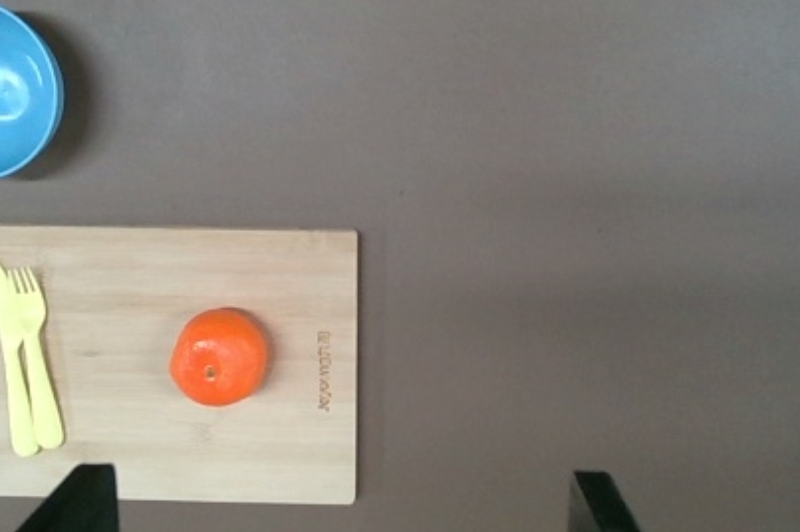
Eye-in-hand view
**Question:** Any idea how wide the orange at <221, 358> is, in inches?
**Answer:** 2.8 inches

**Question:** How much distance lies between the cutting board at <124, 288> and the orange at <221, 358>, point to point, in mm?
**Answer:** 115 millimetres

